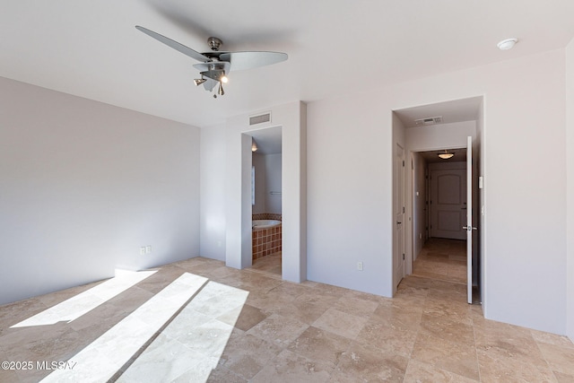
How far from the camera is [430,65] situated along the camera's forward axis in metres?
2.69

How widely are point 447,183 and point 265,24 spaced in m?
7.43

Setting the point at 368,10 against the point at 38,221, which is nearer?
the point at 368,10

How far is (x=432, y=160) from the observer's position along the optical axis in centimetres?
708

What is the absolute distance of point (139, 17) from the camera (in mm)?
1964

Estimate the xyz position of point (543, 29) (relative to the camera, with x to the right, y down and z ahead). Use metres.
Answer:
(2.08, -1.32, 2.07)

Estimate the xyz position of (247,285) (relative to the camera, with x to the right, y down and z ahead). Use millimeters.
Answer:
(-569, 1342, 3621)

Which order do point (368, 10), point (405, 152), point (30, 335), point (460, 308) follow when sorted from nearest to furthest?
point (368, 10), point (30, 335), point (460, 308), point (405, 152)

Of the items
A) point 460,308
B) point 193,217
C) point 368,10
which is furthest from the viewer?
point 193,217

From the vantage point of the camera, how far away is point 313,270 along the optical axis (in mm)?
3781

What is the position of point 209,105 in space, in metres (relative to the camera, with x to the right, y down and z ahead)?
(-1.20, -1.34, 3.94)

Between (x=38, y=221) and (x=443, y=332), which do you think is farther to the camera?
(x=38, y=221)

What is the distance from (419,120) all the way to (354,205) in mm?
1579

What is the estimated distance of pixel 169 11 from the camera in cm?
189

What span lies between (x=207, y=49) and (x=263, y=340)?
2.75m

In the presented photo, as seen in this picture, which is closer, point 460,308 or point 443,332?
point 443,332

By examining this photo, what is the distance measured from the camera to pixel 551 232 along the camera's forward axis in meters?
2.40

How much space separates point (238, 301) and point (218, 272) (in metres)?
1.27

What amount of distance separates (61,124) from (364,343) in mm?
4517

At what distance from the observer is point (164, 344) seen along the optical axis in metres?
2.22

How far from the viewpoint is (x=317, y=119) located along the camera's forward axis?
376cm

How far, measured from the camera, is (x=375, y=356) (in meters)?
2.06

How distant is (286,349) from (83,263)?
3.29 meters
